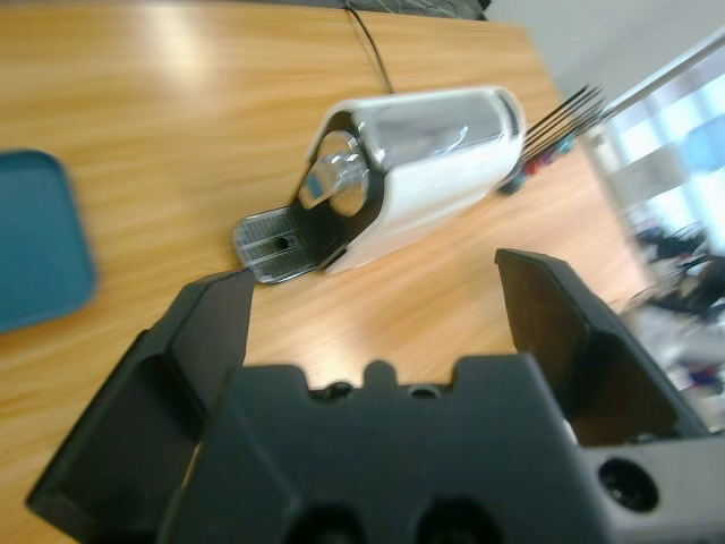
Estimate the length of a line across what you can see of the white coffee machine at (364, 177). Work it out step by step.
Real span: about 33.2 cm
Edge pixels: (233, 239), (520, 105)
Apparent span = sqrt((520 - 233)^2 + (239 - 105)^2) = 317 px
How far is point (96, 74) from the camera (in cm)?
36.6
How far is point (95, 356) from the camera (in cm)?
30.9
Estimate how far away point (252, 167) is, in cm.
42.7
